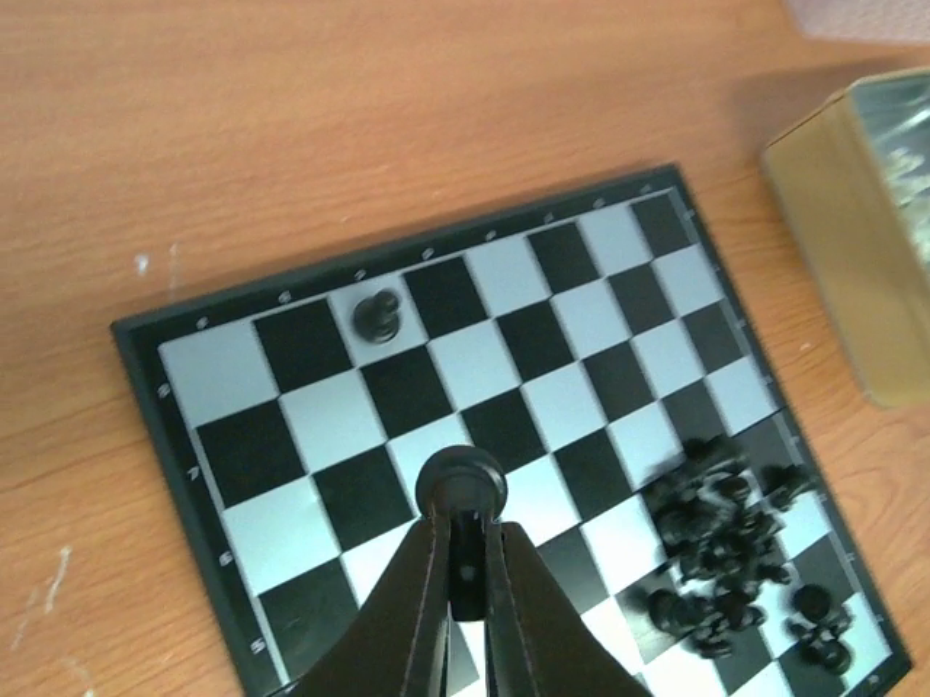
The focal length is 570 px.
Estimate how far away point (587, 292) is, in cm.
26.8
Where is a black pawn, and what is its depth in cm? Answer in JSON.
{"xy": [375, 318], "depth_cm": 22.2}
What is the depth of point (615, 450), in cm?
25.3
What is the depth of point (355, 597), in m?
0.207
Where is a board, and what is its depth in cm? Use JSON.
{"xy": [576, 341], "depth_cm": 26.0}
